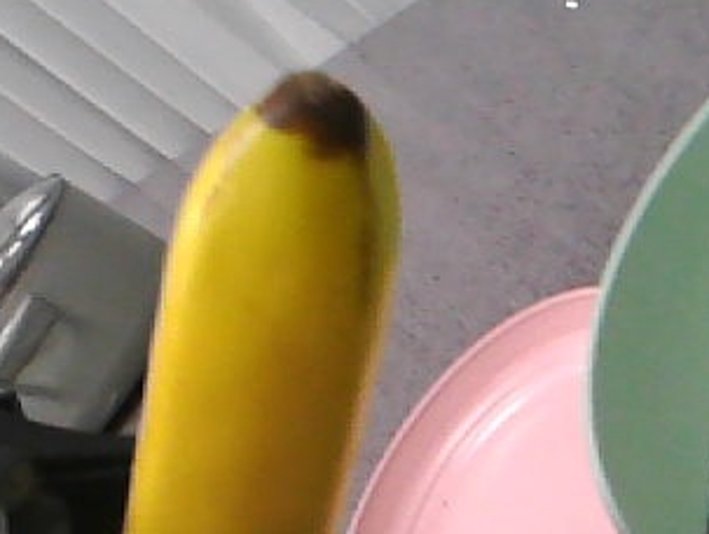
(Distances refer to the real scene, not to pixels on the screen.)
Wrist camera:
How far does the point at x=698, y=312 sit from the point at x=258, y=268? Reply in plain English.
About 7.8 inches.
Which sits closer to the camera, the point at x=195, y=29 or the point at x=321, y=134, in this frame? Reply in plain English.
The point at x=321, y=134, I think.
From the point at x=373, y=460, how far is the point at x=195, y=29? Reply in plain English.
Looks like 26.2 inches.
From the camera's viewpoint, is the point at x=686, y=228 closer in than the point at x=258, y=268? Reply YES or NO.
NO
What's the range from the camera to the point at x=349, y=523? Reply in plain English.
Maybe 21.9 inches.
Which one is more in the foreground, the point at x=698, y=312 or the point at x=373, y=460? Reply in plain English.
The point at x=698, y=312 is nearer.
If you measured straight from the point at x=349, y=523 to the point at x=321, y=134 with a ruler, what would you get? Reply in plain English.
Approximately 16.5 inches.
